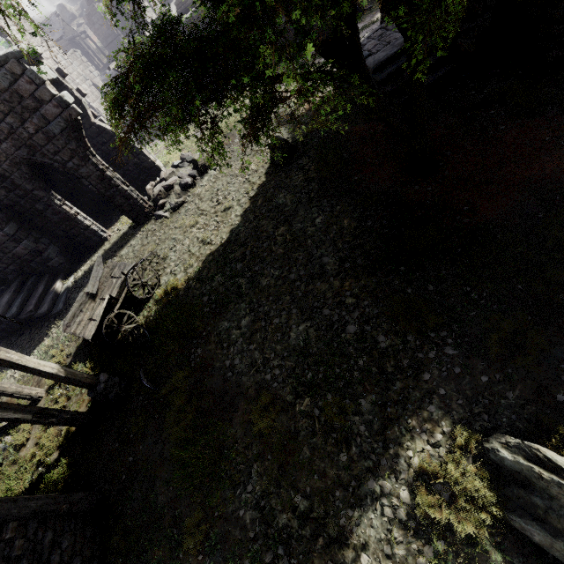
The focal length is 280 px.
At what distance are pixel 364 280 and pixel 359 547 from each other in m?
5.08

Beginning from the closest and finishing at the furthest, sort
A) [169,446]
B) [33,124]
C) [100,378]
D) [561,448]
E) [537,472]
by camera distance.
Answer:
[537,472] < [561,448] < [169,446] < [100,378] < [33,124]

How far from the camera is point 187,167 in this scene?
14297 mm

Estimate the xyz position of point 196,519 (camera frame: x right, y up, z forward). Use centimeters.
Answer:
(-179, -495, 588)

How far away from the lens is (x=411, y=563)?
4.20 m

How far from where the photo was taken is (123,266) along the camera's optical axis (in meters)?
10.9

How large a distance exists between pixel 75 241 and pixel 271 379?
13336 millimetres

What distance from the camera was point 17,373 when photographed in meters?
11.8

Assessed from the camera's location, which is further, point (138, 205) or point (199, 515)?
point (138, 205)

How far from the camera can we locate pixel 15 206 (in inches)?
492

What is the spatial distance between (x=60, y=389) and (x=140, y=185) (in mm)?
10995

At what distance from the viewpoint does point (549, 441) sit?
4.23 m

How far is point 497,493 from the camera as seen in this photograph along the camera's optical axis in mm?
4055

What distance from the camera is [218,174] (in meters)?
13.5

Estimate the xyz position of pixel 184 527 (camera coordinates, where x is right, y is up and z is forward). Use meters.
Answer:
(-2.07, -5.21, 5.99)

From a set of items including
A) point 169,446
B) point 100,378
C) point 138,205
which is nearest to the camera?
point 169,446

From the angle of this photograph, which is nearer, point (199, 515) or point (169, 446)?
point (199, 515)

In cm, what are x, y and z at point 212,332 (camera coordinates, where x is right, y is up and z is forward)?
(-206, -151, 841)

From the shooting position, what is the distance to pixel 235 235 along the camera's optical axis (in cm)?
1038

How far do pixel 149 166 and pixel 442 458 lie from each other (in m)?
17.0

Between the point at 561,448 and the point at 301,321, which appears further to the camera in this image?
the point at 301,321

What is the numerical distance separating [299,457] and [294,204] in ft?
24.9

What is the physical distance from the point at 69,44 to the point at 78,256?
53.6 metres
